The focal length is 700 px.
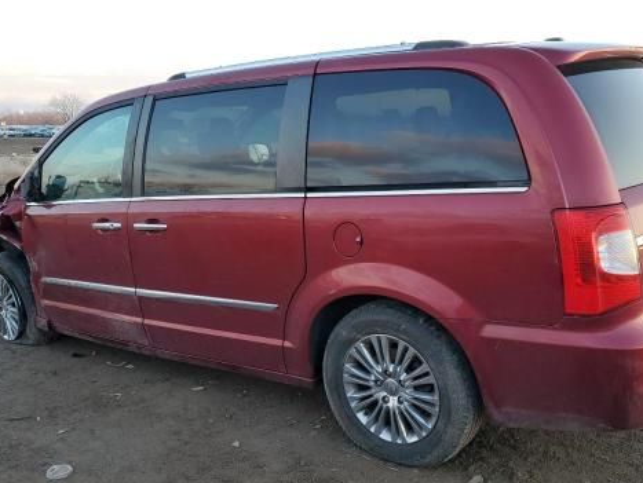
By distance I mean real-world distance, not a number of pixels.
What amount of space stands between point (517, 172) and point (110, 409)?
2834mm

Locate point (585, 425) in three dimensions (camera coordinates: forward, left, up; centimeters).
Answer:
(278, -107, -75)

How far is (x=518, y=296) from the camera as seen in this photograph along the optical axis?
2790mm

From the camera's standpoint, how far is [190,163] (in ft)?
13.2

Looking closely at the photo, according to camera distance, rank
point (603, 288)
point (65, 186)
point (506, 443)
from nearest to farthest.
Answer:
point (603, 288) < point (506, 443) < point (65, 186)

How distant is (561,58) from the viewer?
2.96m

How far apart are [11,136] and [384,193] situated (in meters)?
69.5

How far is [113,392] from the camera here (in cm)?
451

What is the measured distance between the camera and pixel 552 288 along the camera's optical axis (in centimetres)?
270

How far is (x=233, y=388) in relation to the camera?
445 centimetres

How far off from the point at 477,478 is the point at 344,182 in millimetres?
1508

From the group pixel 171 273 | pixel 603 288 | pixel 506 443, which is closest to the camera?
pixel 603 288

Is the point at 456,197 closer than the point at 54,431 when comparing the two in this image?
Yes

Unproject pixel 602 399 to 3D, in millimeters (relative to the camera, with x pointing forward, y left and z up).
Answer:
(2688, -1100, -619)

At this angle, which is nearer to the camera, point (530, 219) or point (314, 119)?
point (530, 219)

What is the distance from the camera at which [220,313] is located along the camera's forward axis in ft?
12.9

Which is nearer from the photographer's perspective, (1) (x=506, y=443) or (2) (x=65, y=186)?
(1) (x=506, y=443)

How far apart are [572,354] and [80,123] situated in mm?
3631

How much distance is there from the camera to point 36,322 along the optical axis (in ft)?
17.7

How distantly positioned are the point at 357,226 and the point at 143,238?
5.13ft

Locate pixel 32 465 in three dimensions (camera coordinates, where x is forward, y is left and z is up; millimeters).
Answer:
(3593, 1482, -1152)

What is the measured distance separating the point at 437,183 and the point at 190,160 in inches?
64.1

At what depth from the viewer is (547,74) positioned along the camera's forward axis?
2.85 m
